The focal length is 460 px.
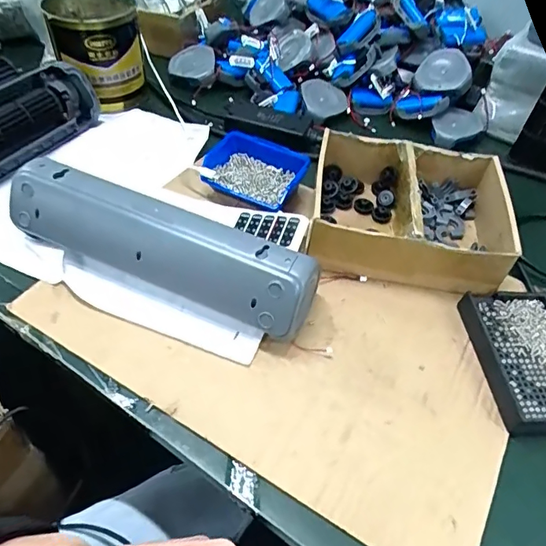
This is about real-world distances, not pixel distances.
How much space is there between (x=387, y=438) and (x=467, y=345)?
0.130 meters

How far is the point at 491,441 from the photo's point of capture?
376mm

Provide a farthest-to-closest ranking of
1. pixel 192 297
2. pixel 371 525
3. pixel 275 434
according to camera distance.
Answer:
pixel 192 297 > pixel 275 434 > pixel 371 525

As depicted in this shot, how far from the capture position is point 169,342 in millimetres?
411

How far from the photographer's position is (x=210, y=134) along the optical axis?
1.971ft

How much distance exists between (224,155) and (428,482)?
15.92 inches

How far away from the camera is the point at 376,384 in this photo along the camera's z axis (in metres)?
0.406

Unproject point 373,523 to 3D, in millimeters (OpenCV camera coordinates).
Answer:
(73, 182, 331)

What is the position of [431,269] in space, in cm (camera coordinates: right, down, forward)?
(15.8, -0.4, 45.9)

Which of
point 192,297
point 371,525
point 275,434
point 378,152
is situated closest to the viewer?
point 371,525

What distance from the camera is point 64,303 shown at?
0.429 meters

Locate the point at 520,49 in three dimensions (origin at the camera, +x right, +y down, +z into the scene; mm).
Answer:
(339, -306, 631)

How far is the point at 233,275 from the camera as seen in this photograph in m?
0.390

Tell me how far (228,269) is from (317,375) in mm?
122

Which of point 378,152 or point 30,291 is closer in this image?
point 30,291

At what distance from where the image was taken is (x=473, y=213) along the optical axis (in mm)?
554

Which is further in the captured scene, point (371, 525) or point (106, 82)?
point (106, 82)

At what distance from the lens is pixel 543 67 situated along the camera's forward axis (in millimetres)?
625

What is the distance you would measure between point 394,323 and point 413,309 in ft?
0.093

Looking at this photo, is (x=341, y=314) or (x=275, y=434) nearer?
(x=275, y=434)

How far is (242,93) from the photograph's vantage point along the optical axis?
2.233 feet

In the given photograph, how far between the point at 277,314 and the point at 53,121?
40.1cm

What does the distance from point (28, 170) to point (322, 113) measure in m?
0.403
